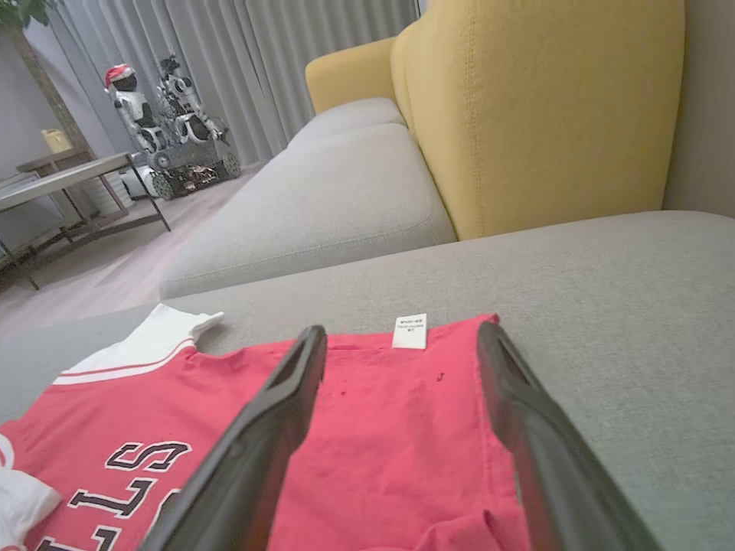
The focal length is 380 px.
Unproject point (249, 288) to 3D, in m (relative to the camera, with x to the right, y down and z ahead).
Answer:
(-0.145, 0.017, 0.479)

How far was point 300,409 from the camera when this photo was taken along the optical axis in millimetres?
83

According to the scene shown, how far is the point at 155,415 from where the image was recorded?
29.6cm

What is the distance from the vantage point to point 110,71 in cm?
321.4

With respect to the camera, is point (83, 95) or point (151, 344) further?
point (83, 95)

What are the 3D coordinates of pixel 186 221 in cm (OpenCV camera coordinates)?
(-110.8, -32.7, 243.7)

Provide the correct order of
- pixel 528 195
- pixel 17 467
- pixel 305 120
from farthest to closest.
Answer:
pixel 305 120, pixel 528 195, pixel 17 467

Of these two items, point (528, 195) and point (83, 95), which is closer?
point (528, 195)

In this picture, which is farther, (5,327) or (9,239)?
(9,239)

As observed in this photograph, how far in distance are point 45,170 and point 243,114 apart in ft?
5.196

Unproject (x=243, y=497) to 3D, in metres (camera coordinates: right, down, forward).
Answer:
(-0.021, 0.037, 0.061)

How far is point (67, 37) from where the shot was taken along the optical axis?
3.364 m

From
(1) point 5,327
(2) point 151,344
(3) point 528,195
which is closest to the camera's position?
(2) point 151,344

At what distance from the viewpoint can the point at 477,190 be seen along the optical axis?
0.562 meters

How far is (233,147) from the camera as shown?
361.6 centimetres

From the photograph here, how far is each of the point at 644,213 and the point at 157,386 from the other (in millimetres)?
553

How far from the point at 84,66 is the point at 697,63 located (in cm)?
439.9

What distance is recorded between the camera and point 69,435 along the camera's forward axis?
0.991 feet

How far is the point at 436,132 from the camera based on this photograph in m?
0.729

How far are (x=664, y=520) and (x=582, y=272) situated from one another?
218 millimetres

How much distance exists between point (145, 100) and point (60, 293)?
7.246ft

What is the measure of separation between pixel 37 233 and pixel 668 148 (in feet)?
10.081

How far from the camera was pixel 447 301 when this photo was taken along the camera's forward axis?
0.334 metres
